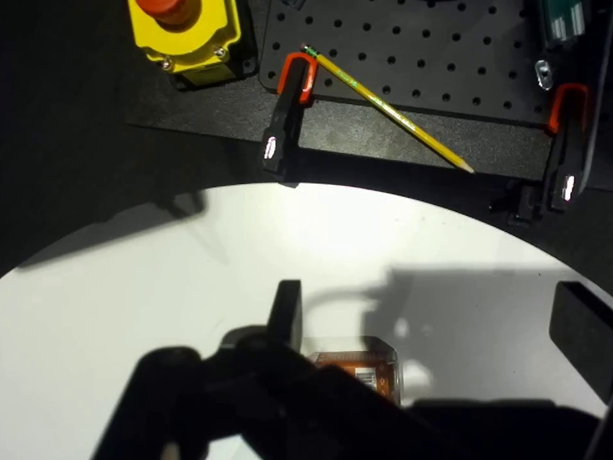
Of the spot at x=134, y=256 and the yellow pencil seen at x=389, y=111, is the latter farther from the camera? No.
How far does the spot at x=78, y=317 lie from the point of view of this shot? Roughly 0.502 meters.
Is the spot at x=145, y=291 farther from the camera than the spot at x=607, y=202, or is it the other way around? The spot at x=607, y=202.
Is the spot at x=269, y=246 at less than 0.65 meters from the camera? Yes.
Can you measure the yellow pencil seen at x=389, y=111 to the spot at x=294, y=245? Roughly 0.158 meters.
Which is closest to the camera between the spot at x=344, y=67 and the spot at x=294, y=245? The spot at x=344, y=67.
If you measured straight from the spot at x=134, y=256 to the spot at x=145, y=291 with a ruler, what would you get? Roughly 0.037 meters.
